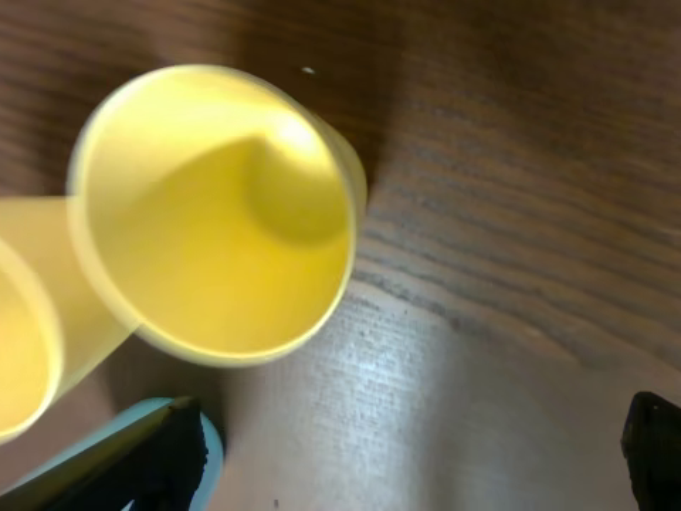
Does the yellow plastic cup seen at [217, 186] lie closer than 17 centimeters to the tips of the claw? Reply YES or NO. YES
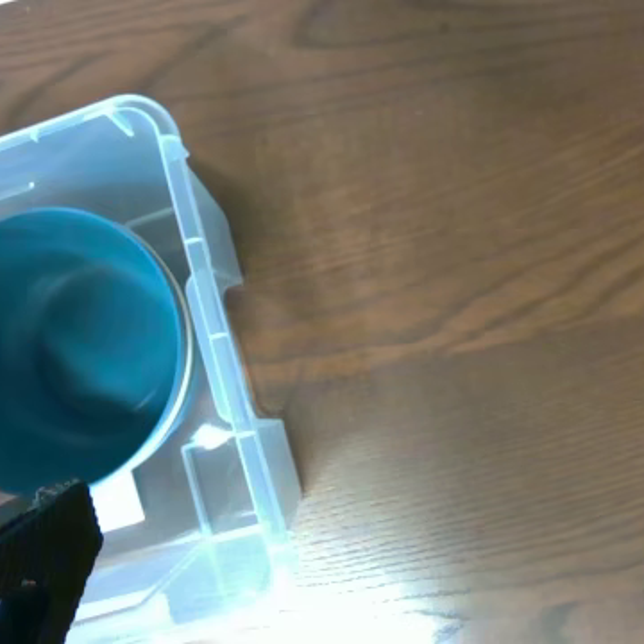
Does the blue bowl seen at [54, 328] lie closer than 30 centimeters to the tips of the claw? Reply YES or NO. NO
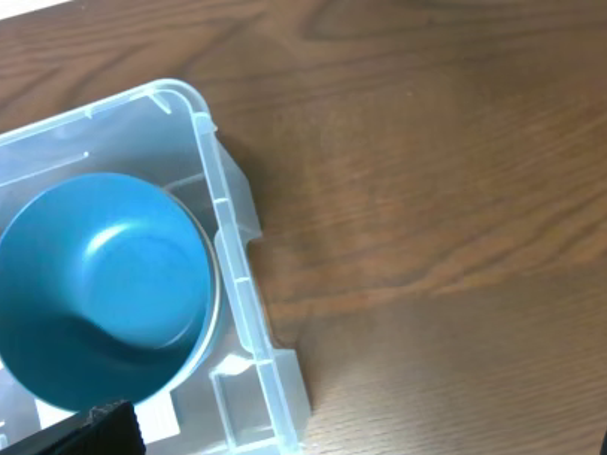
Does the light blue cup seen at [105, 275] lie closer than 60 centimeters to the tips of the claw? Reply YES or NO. YES
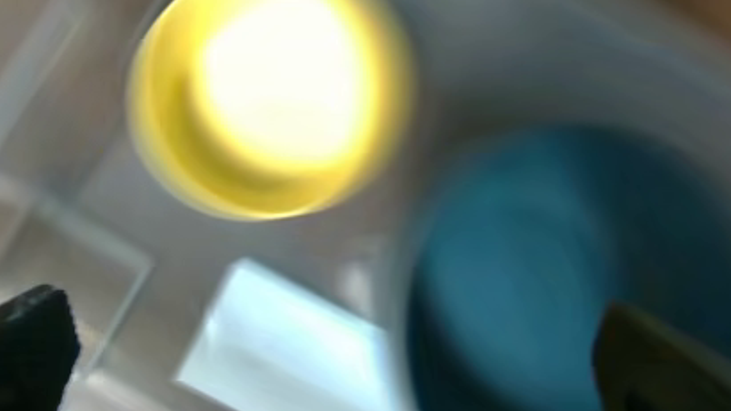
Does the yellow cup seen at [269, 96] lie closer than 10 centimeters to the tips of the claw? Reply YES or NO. NO
